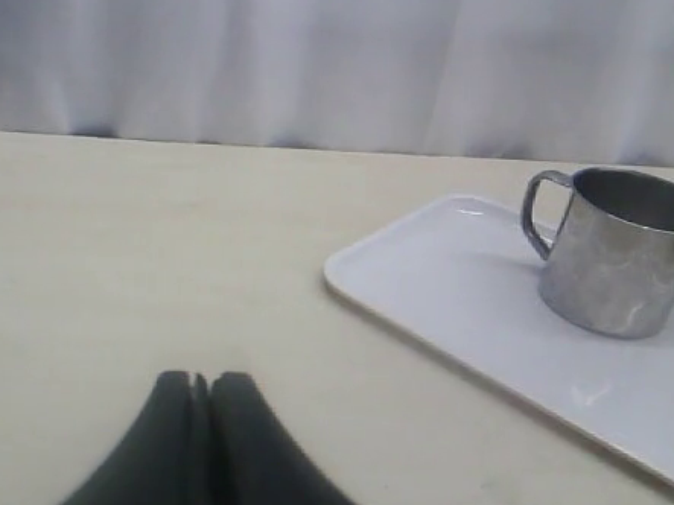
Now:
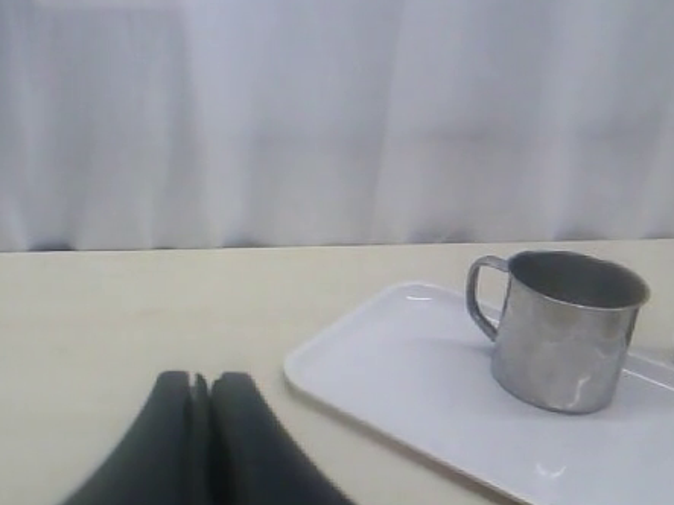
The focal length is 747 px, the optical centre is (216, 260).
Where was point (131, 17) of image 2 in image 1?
out of view
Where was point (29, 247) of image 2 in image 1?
[73, 129]
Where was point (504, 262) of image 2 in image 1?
[568, 177]
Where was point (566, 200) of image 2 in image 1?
[638, 120]
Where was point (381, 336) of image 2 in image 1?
[426, 247]
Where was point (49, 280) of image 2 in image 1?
[91, 165]
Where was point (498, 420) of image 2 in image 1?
[541, 338]
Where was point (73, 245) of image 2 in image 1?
[117, 131]
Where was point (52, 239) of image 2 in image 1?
[96, 123]
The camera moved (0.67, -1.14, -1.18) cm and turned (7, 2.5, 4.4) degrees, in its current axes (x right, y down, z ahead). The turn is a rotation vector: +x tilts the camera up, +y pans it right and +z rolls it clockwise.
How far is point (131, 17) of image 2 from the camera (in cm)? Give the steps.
Same point in image 1: out of view, so can't triangulate
Depth ≈ 61.9 cm
